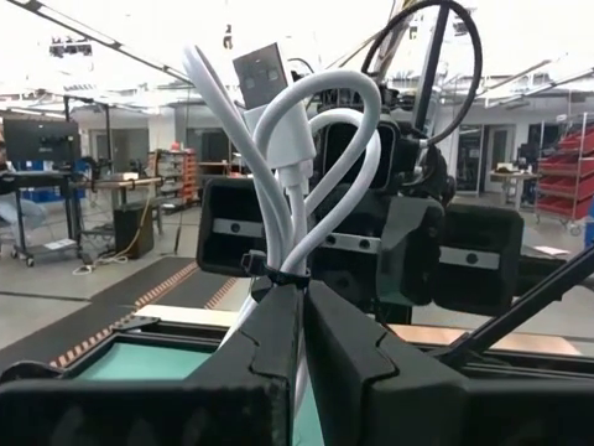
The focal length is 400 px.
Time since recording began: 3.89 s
Q: For this image, determine the depth of the spot at x=261, y=74. Answer in a sentence.
A: The spot at x=261, y=74 sits about 0.4 ft away.
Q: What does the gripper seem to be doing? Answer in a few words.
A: Holding a bundled USB cable
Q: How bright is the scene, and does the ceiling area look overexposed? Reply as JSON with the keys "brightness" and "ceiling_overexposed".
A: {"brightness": "bright", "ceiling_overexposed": true}
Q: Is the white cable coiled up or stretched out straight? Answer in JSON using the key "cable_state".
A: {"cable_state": "coiled up"}
Q: Depth check: which is nearer the camera, point x=140, y=207 or point x=222, y=107? Tell me briefly.
A: Closer: point x=222, y=107
Q: how far is point x=360, y=404 from the spot at x=261, y=74 in real life
Tell me briefly.
A: About 0.3 ft apart.
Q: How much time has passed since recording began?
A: 3.89 s
